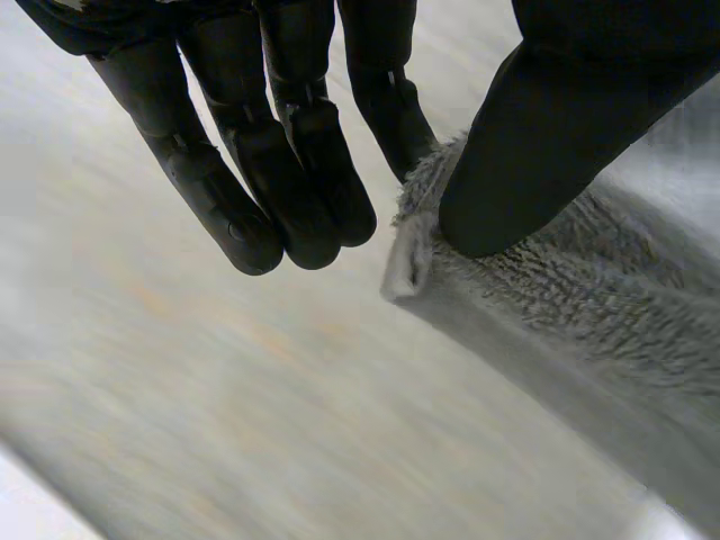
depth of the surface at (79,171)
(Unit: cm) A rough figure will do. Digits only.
53
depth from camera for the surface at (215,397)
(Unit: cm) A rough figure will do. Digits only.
49
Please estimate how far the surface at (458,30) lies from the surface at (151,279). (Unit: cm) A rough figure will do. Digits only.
48
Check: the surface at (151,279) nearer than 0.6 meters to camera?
yes
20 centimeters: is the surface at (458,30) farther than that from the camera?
yes
